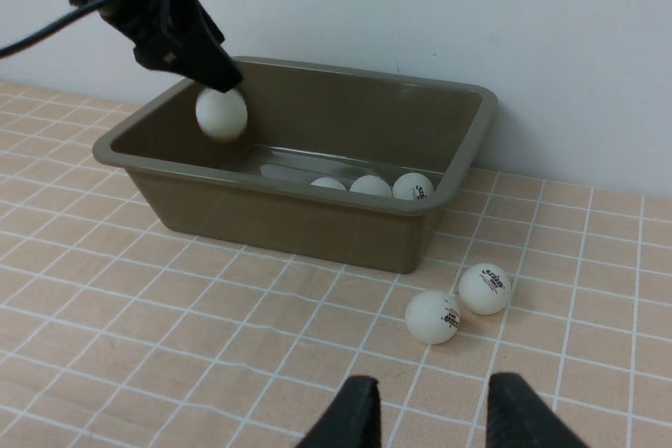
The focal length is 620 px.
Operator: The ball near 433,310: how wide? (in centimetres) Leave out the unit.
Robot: 4.0
